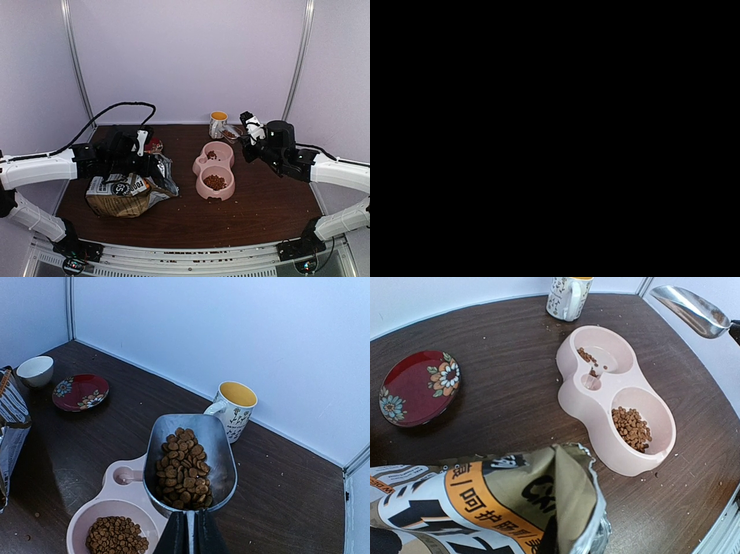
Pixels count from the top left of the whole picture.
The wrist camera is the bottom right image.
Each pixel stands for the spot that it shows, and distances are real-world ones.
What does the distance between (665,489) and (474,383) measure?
383mm

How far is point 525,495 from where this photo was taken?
92mm

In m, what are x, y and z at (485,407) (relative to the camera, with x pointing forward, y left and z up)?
(0.312, 0.110, 0.013)

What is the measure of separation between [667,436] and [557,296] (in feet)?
1.20

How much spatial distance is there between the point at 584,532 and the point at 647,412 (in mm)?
334

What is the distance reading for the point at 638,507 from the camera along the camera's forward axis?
282 millimetres

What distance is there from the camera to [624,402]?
1.163ft

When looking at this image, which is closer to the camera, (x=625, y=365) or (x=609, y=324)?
(x=625, y=365)

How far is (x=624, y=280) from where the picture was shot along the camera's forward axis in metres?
0.60

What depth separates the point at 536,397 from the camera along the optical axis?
33.8 cm

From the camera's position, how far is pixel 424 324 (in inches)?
14.77

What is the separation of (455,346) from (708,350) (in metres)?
0.73

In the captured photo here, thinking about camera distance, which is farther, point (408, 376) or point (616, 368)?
point (616, 368)

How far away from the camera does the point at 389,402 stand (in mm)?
267

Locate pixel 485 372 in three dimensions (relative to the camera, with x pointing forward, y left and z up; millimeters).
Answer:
(343, 126, 78)

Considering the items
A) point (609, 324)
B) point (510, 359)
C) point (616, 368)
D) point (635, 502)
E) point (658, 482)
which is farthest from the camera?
point (609, 324)

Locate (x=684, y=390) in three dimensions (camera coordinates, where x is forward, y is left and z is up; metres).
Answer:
(0.436, -0.326, 0.065)

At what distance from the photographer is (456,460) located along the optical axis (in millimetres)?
260

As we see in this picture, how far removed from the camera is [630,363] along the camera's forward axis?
367 mm

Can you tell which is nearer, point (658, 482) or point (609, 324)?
point (658, 482)

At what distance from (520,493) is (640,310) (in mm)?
702

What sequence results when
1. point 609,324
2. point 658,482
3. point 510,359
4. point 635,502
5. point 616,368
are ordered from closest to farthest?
point 635,502, point 658,482, point 510,359, point 616,368, point 609,324

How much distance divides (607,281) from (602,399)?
533 mm
